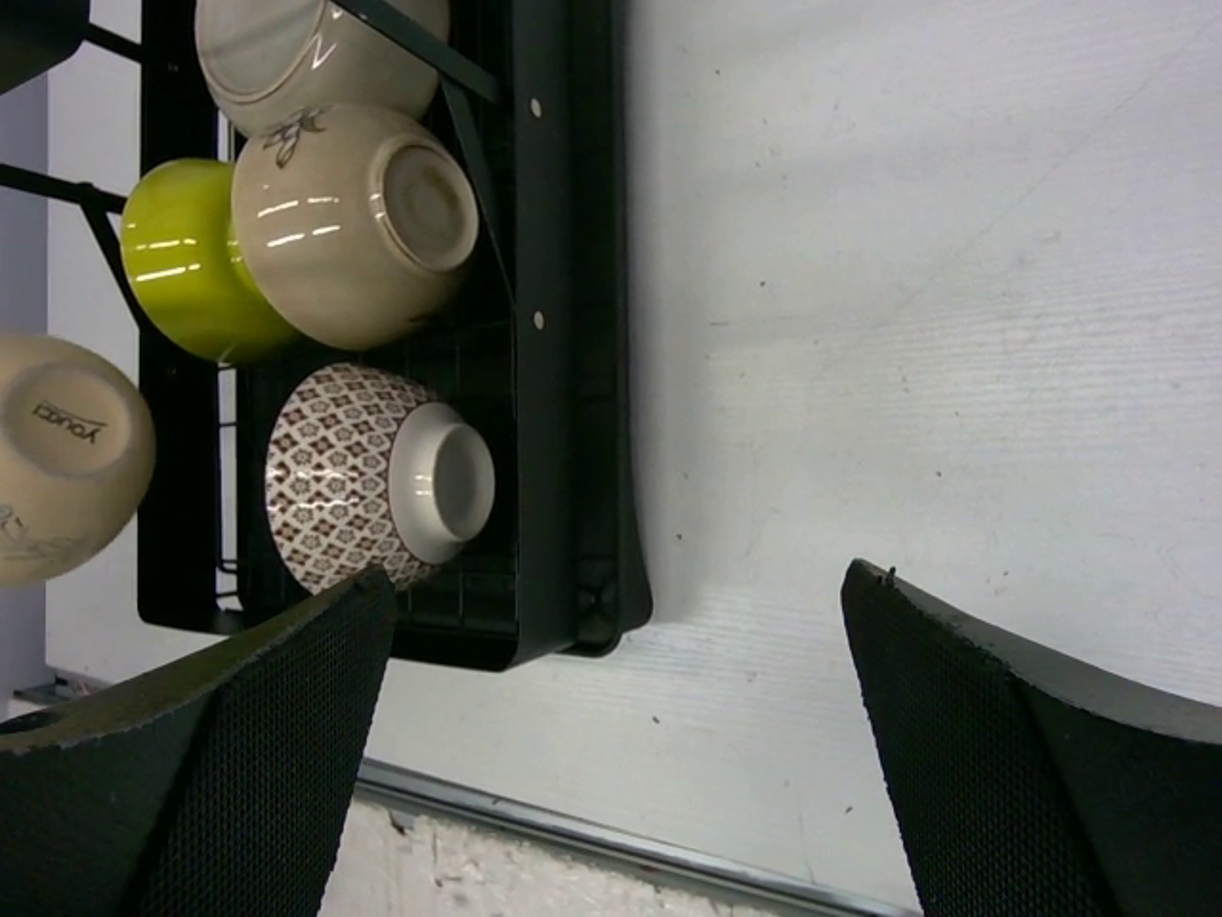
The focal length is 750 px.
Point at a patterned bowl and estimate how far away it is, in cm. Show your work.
Position in the image: (379, 476)
Edge pixels: (266, 477), (493, 477)
Size in the image = 493 − 266 = 227 px
Actual size ≈ 9.9 cm
Distance = focal length × actual size / size in the image = 750 × 9.9 / 227 = 32.7 cm
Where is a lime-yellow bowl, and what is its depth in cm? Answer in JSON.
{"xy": [184, 266], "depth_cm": 36.5}
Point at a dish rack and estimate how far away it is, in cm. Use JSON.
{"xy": [527, 352], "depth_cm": 31.8}
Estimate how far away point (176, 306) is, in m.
0.373
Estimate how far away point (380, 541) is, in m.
0.315
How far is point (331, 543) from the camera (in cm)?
31.1
